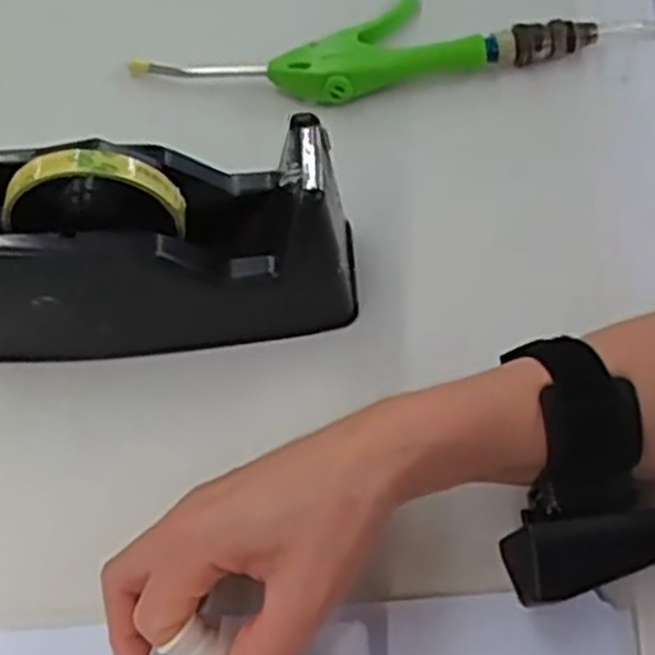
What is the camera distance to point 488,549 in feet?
1.214

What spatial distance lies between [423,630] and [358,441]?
0.302 feet

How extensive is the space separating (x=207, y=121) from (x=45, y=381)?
210mm

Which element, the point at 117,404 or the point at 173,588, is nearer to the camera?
the point at 173,588

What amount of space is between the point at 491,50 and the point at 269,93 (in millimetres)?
134

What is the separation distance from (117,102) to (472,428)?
354 mm

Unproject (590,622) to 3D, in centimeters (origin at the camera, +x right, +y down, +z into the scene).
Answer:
(10.7, 12.0, 35.9)

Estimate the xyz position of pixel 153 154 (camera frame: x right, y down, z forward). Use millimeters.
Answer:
(-83, -82, 414)

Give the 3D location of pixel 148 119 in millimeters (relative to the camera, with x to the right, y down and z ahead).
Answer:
(-117, -136, 567)

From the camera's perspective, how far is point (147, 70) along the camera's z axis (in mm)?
539

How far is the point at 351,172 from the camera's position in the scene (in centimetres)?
48.9

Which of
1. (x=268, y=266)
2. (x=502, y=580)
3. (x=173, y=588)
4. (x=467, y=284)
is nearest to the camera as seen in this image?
(x=173, y=588)

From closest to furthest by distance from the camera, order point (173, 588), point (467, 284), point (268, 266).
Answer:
point (173, 588), point (268, 266), point (467, 284)

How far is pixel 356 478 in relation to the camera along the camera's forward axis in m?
0.321

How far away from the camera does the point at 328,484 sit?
0.321 m

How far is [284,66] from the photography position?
50.8 cm

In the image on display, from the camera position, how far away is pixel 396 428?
1.085 feet

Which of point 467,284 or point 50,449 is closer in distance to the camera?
point 50,449

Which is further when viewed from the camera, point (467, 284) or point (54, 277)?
point (467, 284)

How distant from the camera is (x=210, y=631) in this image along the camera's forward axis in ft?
1.103

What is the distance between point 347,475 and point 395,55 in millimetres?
281

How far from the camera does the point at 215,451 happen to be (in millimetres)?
410

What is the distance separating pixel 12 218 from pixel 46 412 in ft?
0.320
